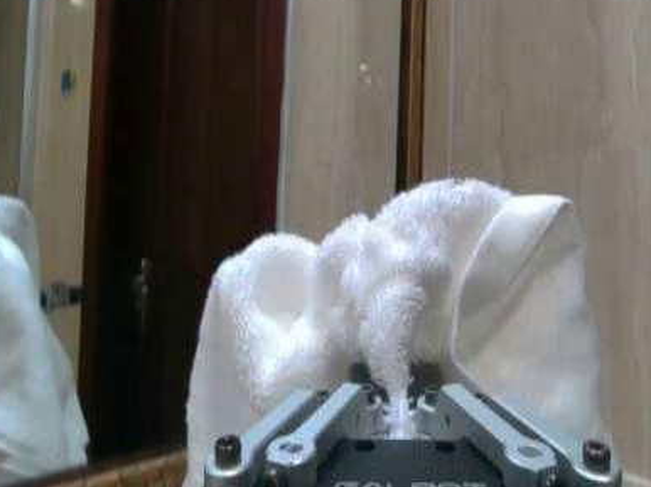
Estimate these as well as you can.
Estimate how far from the lens the spot at (479,449) is. 0.138 metres
Which one is deeper in the image, the towel seen at (392,268) or the spot at (548,449)? the towel seen at (392,268)
Give me the depth of the spot at (93,130). 1.478 metres
Which is nearest the camera out of the spot at (294,86) and the spot at (189,42)? the spot at (294,86)
Taking depth into account, what's the distance between the towel seen at (392,268) and the spot at (294,86)? 0.838 metres
depth of the spot at (554,403) 0.187 metres
I need to know if the spot at (456,430) is closer than 0.081 metres to the camera. Write 1 for yes and 0 for no. 0
